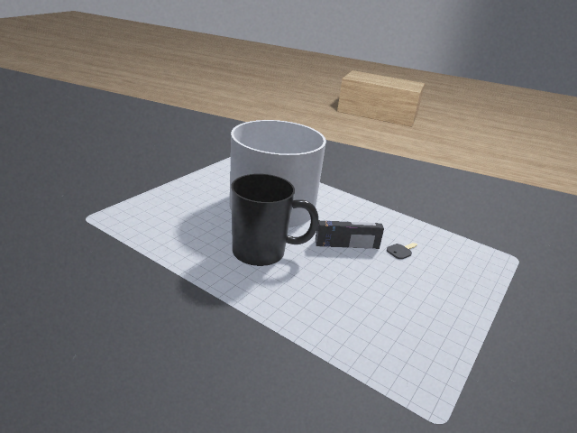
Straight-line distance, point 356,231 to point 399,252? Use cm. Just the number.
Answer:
7
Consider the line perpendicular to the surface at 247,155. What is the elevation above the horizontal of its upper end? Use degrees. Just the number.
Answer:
0
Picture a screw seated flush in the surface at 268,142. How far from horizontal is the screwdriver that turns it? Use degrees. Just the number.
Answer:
0
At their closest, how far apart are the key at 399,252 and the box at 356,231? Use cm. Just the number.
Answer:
1
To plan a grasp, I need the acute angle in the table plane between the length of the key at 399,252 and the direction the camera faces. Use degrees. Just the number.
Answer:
51
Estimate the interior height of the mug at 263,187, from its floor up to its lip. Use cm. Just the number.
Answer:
9
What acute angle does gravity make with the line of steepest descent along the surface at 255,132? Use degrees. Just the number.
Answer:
0
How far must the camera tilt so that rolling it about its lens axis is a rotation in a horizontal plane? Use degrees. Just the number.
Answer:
60
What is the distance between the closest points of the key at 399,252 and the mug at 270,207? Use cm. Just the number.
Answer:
11
